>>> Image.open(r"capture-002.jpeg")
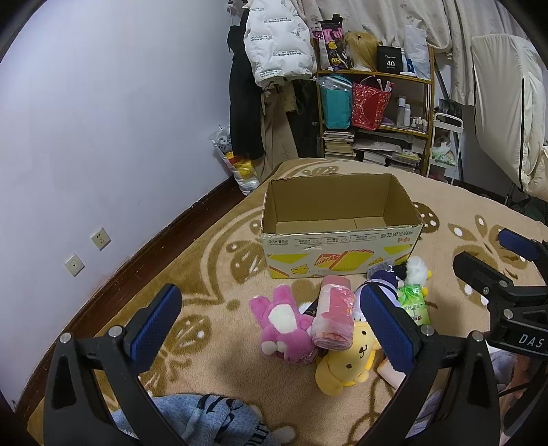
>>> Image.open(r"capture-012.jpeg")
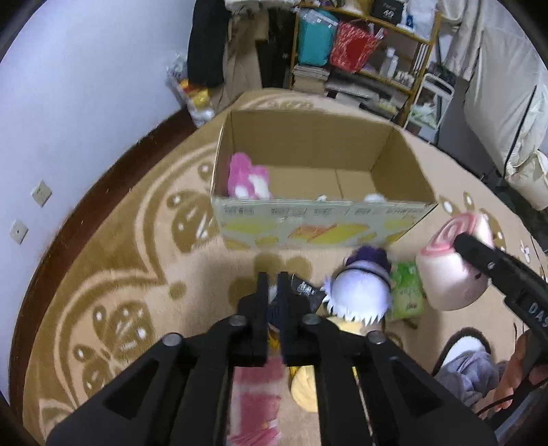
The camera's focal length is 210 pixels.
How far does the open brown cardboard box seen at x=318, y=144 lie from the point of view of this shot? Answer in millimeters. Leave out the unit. 289
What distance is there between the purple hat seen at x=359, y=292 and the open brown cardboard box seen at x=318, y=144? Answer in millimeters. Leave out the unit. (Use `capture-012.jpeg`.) 209
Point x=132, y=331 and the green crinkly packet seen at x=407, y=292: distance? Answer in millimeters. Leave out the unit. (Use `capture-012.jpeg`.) 338
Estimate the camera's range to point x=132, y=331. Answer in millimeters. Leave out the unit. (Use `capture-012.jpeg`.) 187
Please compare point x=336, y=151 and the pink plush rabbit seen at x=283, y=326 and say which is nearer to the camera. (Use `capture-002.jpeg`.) pink plush rabbit seen at x=283, y=326
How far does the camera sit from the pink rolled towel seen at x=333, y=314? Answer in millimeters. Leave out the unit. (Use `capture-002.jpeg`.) 231
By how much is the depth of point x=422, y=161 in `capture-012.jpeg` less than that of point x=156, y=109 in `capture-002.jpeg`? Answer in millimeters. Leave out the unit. 455
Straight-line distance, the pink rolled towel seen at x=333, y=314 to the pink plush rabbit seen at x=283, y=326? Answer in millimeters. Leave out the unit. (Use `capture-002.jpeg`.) 63
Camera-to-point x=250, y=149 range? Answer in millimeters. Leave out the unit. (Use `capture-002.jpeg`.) 1186
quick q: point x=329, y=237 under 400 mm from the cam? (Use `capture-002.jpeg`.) yes
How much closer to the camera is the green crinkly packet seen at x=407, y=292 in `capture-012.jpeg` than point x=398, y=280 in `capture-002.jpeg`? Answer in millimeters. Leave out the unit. 59
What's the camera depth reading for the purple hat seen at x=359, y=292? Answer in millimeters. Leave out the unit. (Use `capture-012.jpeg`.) 195
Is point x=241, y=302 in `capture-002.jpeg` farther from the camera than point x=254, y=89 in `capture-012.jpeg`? no
